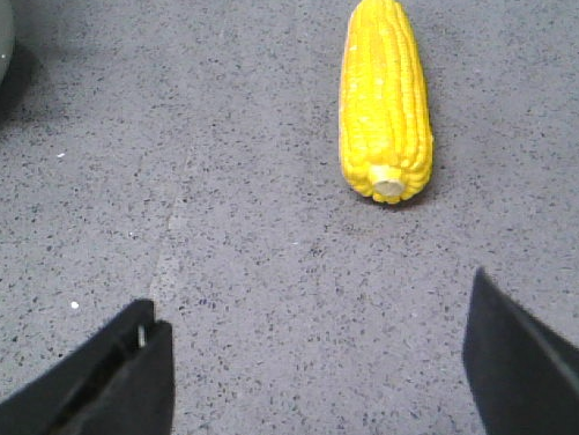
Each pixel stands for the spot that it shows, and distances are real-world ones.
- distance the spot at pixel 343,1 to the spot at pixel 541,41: 148 mm
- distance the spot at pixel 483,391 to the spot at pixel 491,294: 18 mm
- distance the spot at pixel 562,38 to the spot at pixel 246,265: 278 mm
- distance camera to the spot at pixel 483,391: 107 mm
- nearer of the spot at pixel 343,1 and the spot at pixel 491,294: the spot at pixel 491,294
